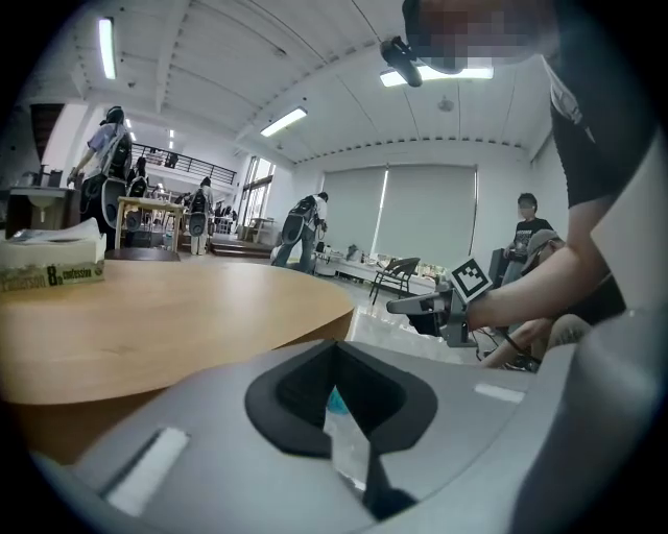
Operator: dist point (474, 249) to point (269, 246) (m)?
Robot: Approximately 4.92 m.
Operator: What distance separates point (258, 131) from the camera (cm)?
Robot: Approximately 283 cm.
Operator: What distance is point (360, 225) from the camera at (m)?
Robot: Approximately 3.50 m.
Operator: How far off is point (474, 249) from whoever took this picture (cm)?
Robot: Approximately 217 cm.
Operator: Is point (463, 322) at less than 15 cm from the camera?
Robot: No.
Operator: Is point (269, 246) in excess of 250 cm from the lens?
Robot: Yes.
